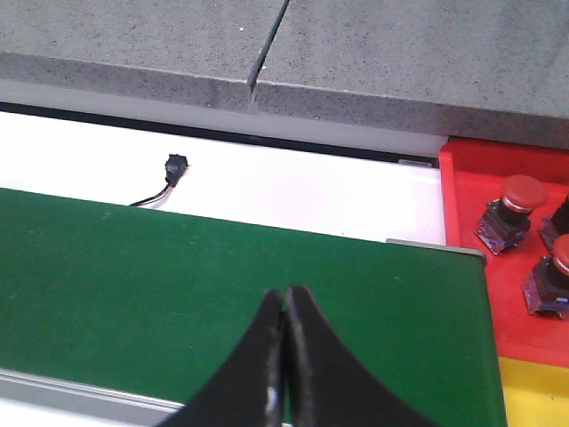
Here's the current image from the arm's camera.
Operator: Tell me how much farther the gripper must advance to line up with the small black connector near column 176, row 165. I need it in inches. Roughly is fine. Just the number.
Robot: 15
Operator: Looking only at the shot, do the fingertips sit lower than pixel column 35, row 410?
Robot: no
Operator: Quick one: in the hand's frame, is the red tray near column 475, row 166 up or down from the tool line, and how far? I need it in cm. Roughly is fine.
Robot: 6 down
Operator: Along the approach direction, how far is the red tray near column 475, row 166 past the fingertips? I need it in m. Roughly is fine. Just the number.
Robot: 0.38
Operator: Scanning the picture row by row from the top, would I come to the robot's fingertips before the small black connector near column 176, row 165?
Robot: no
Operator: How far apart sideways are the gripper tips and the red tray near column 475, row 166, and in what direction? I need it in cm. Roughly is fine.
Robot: 21 right
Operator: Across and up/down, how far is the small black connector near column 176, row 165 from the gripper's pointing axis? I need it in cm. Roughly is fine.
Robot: 13 left / 6 down
